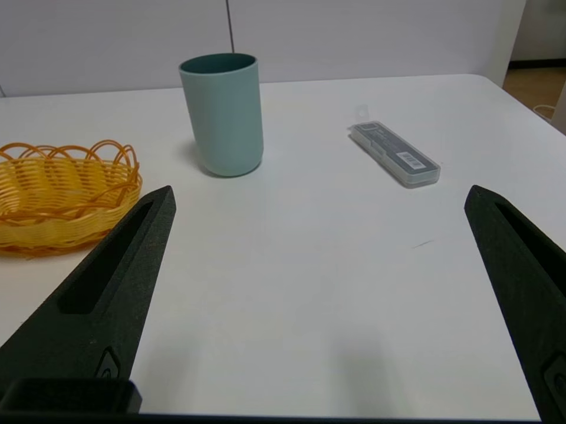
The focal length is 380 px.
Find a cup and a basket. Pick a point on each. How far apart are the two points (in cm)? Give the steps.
Cup: at (223, 114), depth ≈ 34.3 cm
Basket: at (23, 198), depth ≈ 35.2 cm
Difference across the image ≈ 20.1 cm
Depth difference = 35.2 - 34.3 = 0.9 cm
Total distance = √(difference across the image² + depth difference²) = √(20.1² + 0.9²) = 20.1 cm
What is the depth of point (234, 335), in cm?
23.5
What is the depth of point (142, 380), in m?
0.214
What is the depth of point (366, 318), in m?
0.238
